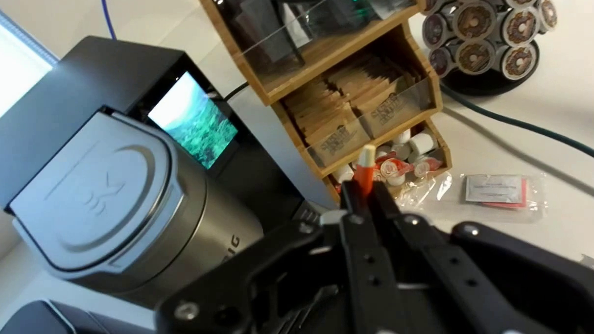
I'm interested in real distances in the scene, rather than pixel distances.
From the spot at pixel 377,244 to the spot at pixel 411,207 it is 43.0 centimeters.
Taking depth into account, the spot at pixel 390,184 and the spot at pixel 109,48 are 40.0 centimeters apart.
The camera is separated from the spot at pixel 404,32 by 38.2 centimeters.
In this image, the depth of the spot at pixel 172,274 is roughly 24.5 centimeters.
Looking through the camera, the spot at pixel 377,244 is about 10.6 centimeters away.
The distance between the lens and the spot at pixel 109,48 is 40.5 centimeters.
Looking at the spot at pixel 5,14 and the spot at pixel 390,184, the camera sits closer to the spot at pixel 390,184.
